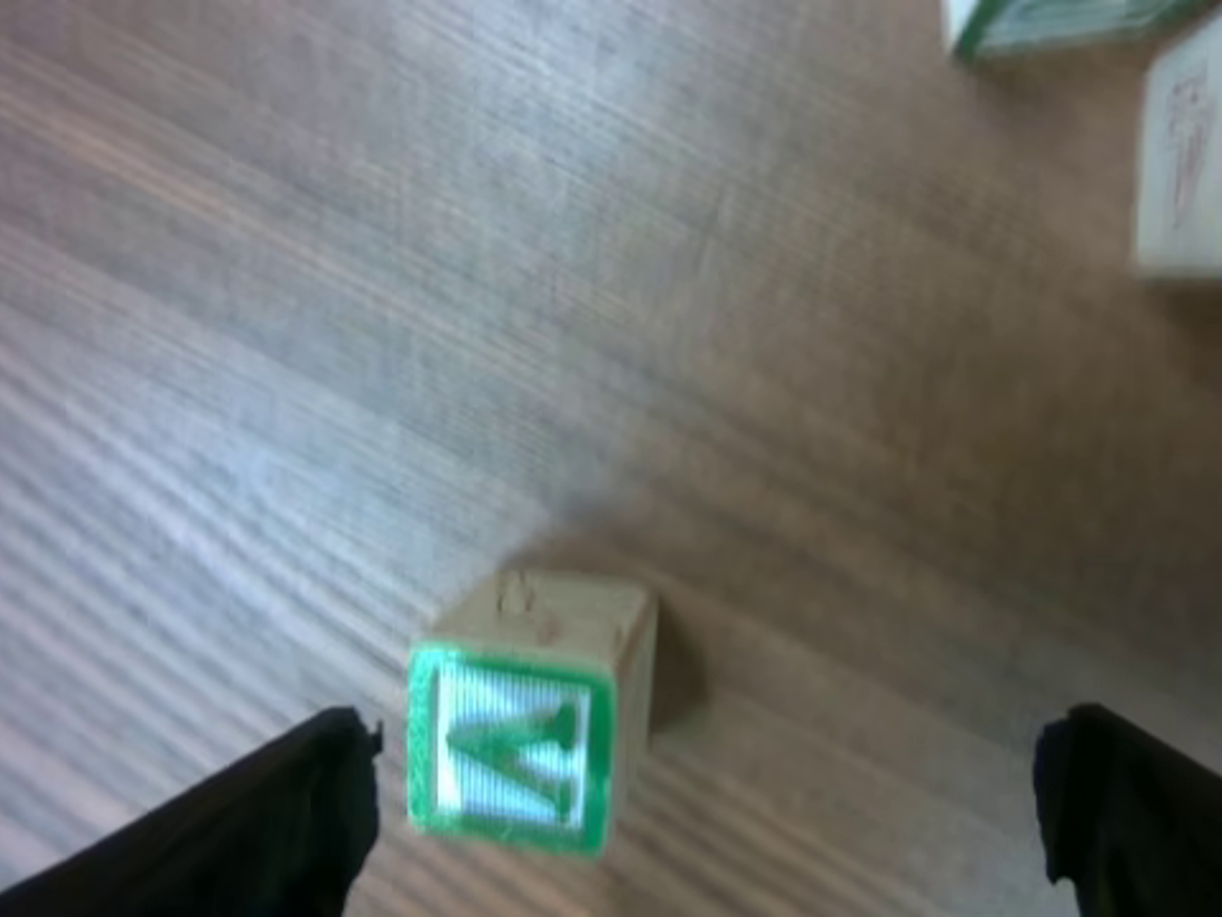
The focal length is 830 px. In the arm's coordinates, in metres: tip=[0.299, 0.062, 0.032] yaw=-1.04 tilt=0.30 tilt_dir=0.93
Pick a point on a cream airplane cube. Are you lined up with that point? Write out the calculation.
Cream airplane cube: at (533, 661)
Spot straight below the gripper: (744, 616)
Error right in the image ≈ -0.026 m
Error up in the image ≈ 0.004 m
Image right, in the arm's axes = (cos(yaw), sin(yaw)) = (cos(-1.04), sin(-1.04)) = (0.506, -0.862)
Image up, in the arm's axes = (-sin(yaw), cos(yaw)) = (0.862, 0.506)
Move = error right × image right + error up × image up = -0.026 × (0.506, -0.862) + 0.004 × (0.862, 0.506) = (-0.010, 0.024) m
New position = tip + move = (0.299, 0.062) + (-0.010, 0.024) = (0.289, 0.086) m
Length of the move = √((-0.010)² + 0.024²) = 0.026 m
Lined up (within 0.02 m)? 0.026 ≥ 0.02, so no
